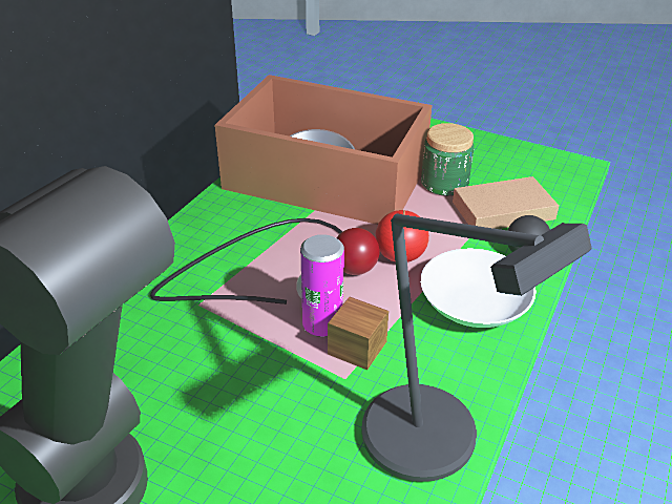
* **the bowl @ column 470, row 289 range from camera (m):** 1.030
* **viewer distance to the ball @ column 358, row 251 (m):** 1.014
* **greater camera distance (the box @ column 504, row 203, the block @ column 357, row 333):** box
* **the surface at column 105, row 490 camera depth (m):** 0.741
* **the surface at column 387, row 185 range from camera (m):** 1.106
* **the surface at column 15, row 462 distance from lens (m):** 0.686
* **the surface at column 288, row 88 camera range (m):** 1.293
